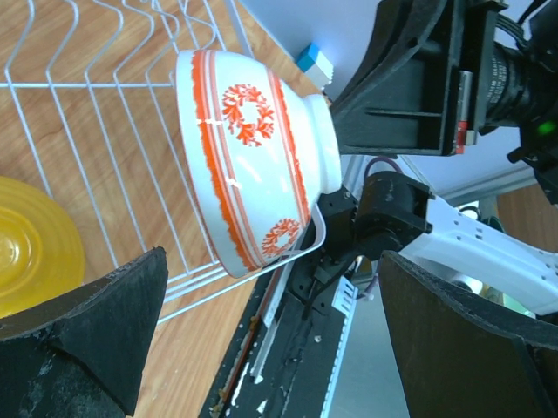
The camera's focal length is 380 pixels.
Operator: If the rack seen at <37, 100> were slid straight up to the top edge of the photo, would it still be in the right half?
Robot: no
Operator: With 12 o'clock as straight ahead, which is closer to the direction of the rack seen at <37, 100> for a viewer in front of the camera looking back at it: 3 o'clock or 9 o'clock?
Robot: 3 o'clock
